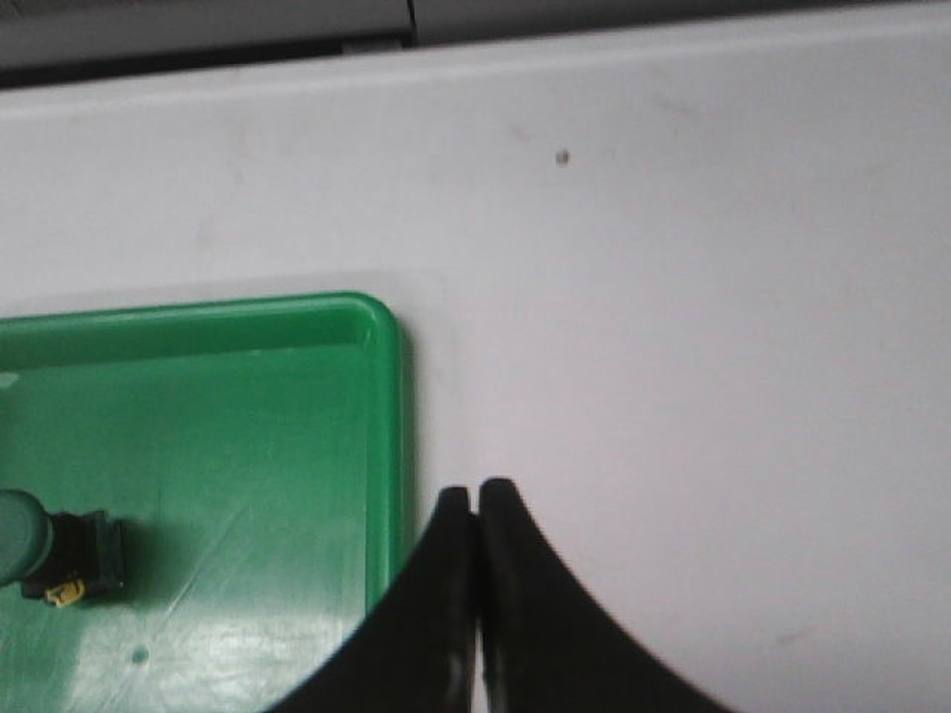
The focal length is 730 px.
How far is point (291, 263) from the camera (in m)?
0.427
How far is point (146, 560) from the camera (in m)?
0.359
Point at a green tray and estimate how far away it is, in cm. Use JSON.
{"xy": [229, 427], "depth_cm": 38.6}
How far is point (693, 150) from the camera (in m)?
0.444
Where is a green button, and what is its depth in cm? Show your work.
Location: (24, 520)
Edge pixels: (26, 493), (26, 575)
Apparent size = 575 - 493 = 82 px
Real size: about 3.2 cm
Depth = focal length * real size / apparent size = 730 * 3.2 / 82 = 28.5 cm
